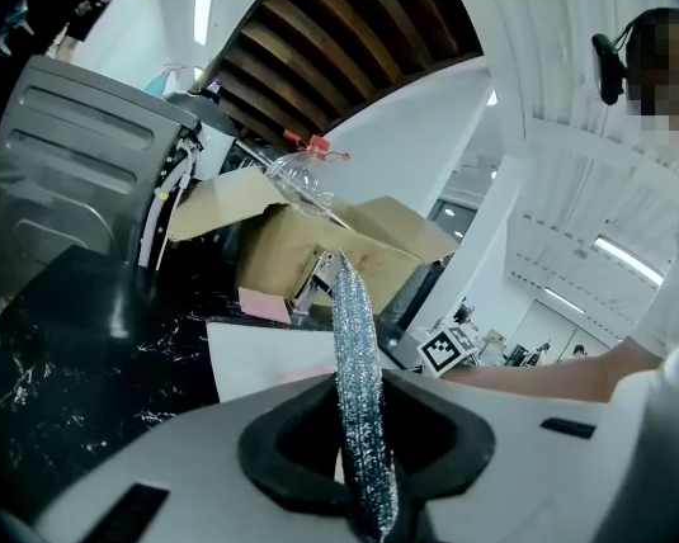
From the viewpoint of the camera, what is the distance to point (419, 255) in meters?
0.76

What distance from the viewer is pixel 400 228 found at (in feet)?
2.91

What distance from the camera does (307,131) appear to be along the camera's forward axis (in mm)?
1870

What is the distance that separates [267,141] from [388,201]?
1031mm

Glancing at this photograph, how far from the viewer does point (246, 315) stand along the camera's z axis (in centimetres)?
34.8

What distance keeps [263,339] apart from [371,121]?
201.1cm

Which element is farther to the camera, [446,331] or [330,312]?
[330,312]

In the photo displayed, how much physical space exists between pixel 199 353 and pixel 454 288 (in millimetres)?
1742

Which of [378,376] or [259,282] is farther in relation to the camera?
[259,282]

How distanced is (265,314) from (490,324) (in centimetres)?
558.9

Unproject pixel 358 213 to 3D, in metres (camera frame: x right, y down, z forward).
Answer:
(0.103, -0.322, 1.034)

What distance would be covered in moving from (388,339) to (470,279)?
49.65 inches

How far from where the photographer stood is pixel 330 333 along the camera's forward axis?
0.50 m

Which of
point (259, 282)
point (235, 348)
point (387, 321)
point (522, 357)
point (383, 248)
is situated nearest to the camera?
point (235, 348)

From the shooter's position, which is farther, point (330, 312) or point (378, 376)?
point (330, 312)

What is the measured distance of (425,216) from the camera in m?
1.04

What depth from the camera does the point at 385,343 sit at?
1.857 feet

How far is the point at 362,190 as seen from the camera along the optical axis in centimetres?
135.0

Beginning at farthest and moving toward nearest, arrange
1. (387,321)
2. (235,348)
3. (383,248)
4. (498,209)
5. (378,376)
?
(498,209) → (387,321) → (383,248) → (235,348) → (378,376)

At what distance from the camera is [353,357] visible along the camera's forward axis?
0.289ft

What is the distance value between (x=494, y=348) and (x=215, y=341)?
5.90m

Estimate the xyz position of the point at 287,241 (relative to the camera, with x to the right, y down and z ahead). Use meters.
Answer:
(-0.118, -0.067, 0.426)

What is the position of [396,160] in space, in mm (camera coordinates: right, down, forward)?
(388, -782, 1193)
